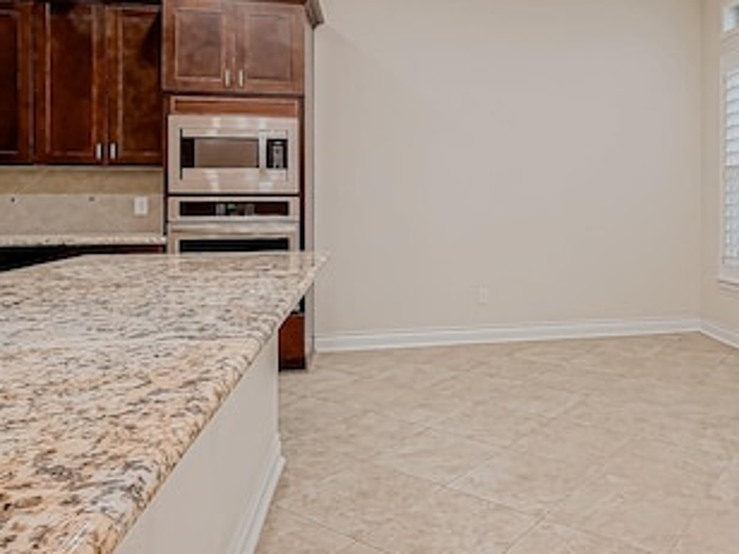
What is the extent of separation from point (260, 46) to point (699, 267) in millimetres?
3721

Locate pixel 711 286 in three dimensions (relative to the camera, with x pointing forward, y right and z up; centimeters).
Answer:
(484, 272, -9)

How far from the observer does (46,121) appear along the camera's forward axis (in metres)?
4.45

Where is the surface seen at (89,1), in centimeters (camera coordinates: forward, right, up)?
(435, -168, 173)

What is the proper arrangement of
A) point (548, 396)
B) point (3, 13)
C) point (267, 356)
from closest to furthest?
point (267, 356) < point (548, 396) < point (3, 13)

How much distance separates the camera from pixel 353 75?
15.6 ft

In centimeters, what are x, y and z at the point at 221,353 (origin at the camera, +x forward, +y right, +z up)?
(114, -22, -12)

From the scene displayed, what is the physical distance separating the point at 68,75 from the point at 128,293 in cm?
315

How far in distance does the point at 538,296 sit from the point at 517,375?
41.1 inches

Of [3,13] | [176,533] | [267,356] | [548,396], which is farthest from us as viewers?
[3,13]

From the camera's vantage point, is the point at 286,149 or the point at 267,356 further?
the point at 286,149

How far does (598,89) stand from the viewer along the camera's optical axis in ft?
15.8

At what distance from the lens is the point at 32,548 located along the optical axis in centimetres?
57

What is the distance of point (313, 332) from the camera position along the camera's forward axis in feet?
15.8

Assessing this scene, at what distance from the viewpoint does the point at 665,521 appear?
2.28 metres

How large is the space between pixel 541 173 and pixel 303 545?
3.37 m

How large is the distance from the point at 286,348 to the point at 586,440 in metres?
2.07

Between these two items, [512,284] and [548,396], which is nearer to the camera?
[548,396]

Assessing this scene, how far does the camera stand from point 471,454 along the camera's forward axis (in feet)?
9.82

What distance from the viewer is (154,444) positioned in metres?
0.77

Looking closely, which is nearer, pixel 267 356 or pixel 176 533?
pixel 176 533

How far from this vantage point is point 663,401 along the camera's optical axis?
3.47 m

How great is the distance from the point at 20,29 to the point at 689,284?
16.4 feet
